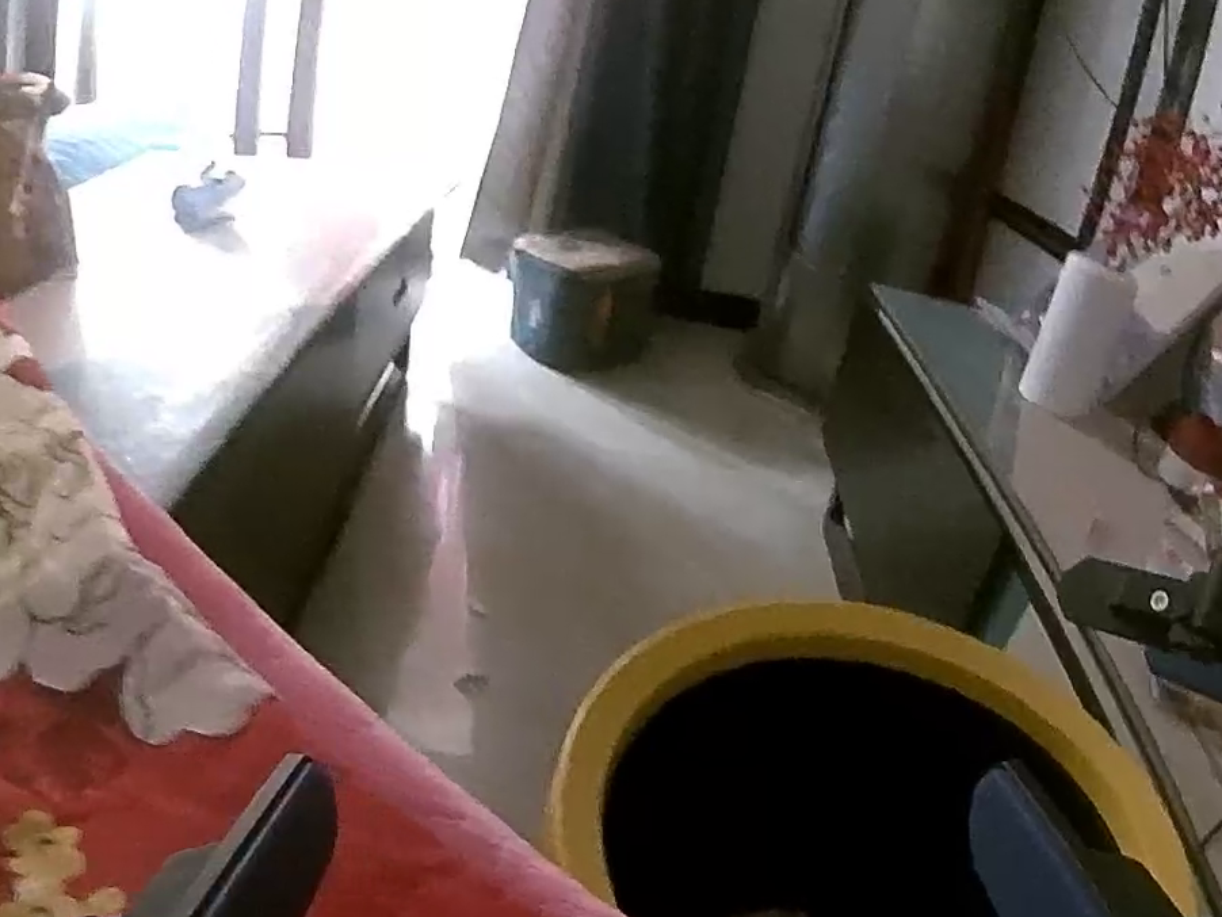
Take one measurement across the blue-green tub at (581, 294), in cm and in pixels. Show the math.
Physical size ≈ 31.1 cm
Edge pixels: (511, 303), (653, 303)
Size in the image = 653 − 511 = 142 px
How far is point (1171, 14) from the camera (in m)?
0.967
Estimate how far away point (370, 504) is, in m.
1.249
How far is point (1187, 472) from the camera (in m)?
0.802
